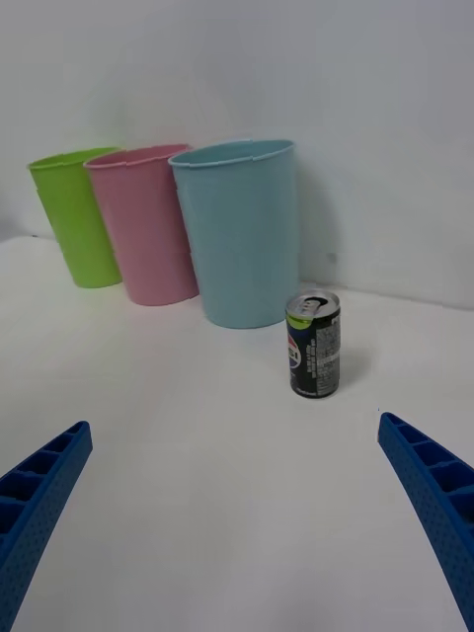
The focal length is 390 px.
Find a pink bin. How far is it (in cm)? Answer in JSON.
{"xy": [149, 222], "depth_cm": 55.1}
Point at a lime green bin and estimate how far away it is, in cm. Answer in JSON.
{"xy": [77, 216], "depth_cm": 64.7}
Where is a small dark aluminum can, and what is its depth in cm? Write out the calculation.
Pixel: (314, 343)
Edges: (313, 288), (313, 398)
Size in the image = 398 - 288 = 110 px
True size: about 11.2 cm
Depth = focal length * true size / size in the image = 390 * 11.2 / 110 = 39.7 cm
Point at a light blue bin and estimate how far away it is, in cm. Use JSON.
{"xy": [240, 231], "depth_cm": 46.1}
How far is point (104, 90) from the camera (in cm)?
67.5
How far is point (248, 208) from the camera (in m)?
0.45
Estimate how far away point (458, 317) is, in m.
0.50
